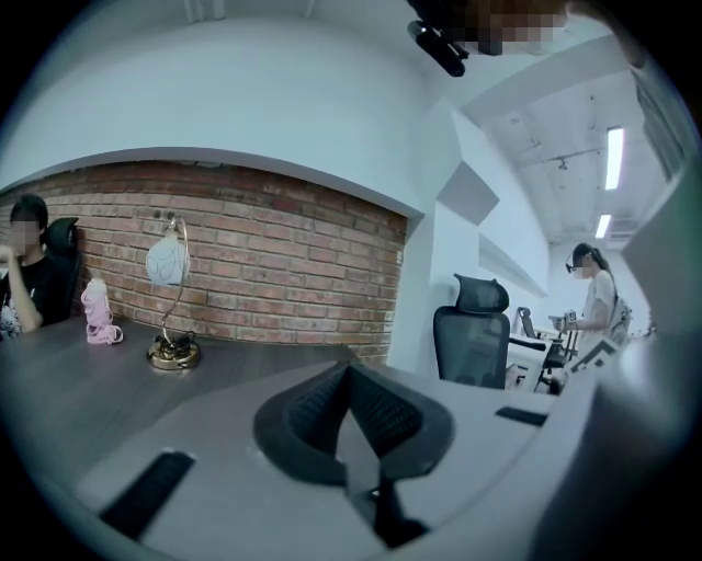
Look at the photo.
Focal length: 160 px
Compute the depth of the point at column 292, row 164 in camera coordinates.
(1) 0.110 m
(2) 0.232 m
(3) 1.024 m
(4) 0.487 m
4
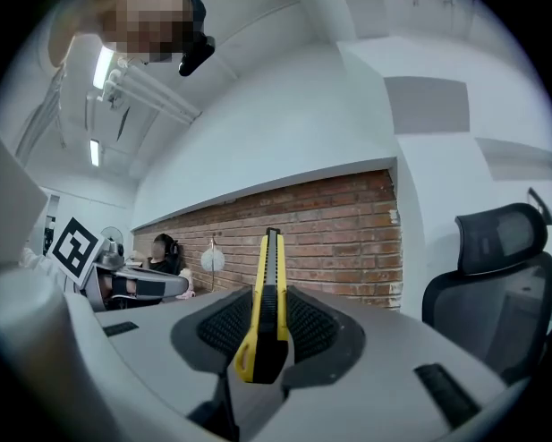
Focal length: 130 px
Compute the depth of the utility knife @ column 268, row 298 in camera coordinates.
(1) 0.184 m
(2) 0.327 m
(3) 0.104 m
3
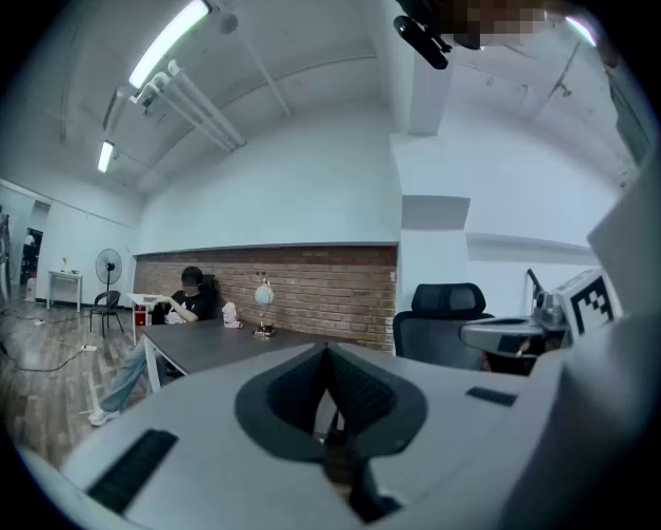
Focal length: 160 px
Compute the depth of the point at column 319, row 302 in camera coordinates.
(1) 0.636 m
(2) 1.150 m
2
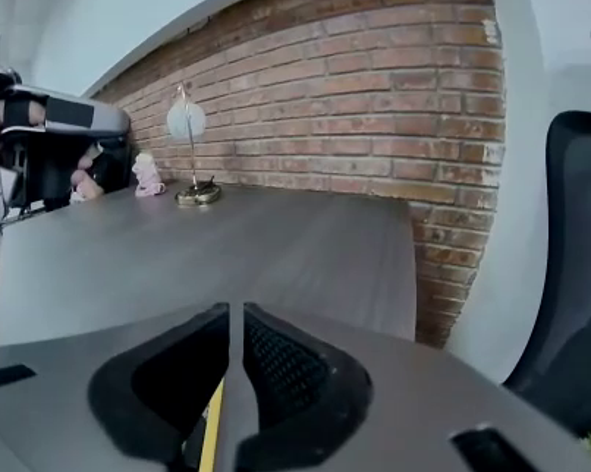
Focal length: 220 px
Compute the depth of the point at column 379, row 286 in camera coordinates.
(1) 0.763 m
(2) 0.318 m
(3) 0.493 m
2
